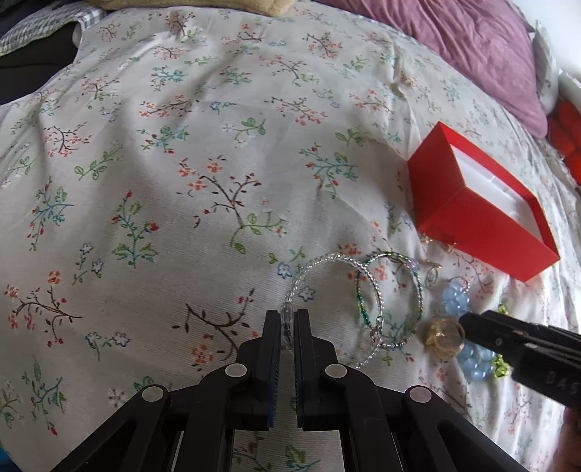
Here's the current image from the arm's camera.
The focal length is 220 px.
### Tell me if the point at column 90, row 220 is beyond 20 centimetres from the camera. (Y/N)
N

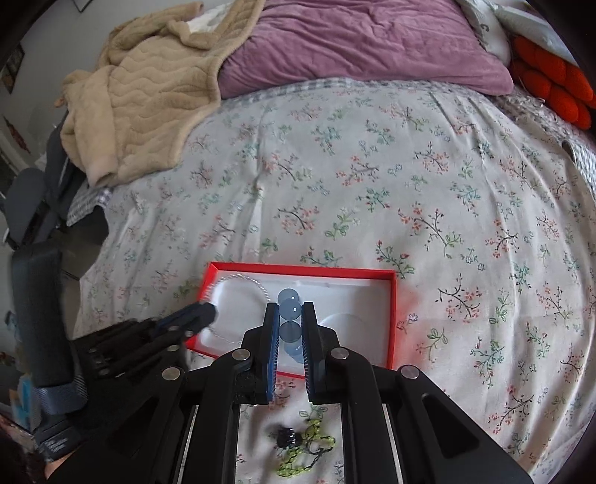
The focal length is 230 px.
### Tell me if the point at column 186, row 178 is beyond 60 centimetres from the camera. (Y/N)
N

